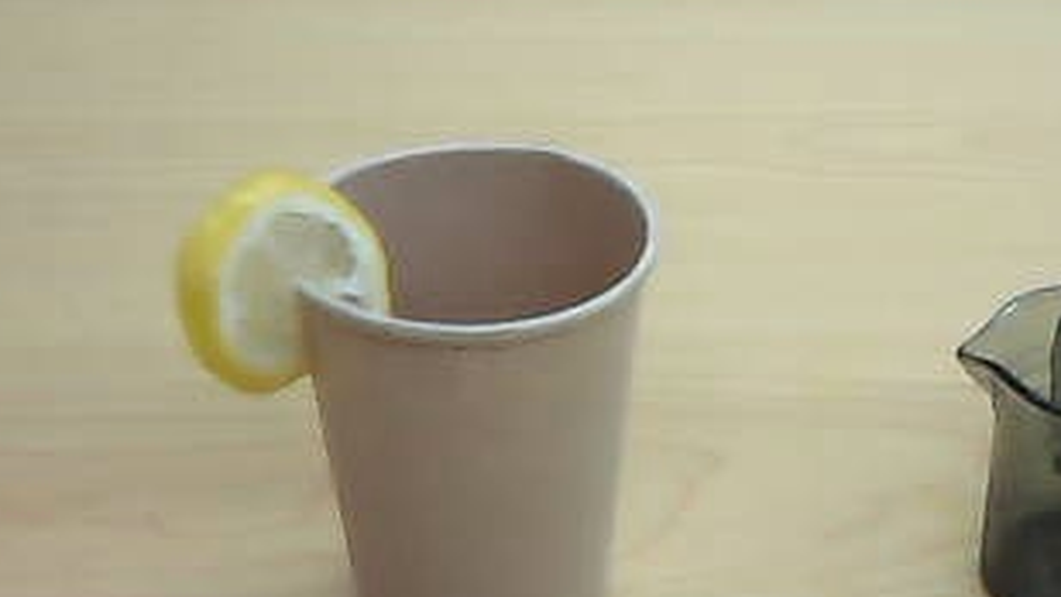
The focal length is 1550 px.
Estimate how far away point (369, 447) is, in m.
0.294
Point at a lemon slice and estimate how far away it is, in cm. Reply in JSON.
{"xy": [272, 283], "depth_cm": 28.3}
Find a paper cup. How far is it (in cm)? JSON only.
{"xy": [482, 403], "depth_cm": 28.1}
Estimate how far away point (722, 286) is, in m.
0.473
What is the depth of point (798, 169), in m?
0.546
